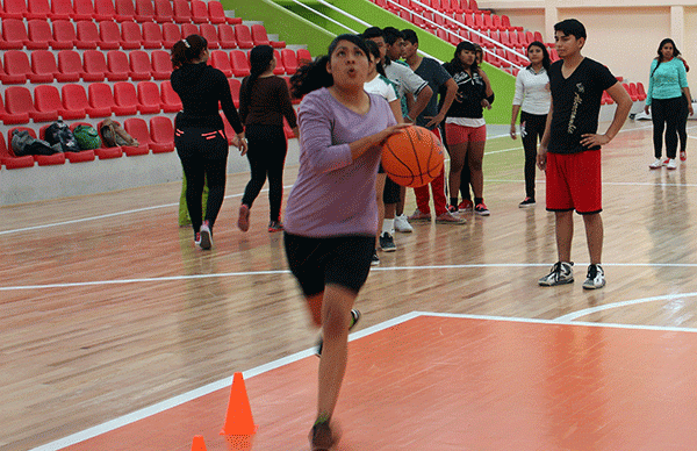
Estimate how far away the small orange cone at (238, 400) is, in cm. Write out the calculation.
Edge pixels: (240, 372), (226, 435)
Actual span ~ 24.2 cm
Apparent span = sqrt((240 - 226)**2 + (435 - 372)**2) = 65 px
Focal length ~ 880 px
Distance from the camera = focal length * actual span / apparent span = 880 * 24.2 / 65 = 327.6 cm
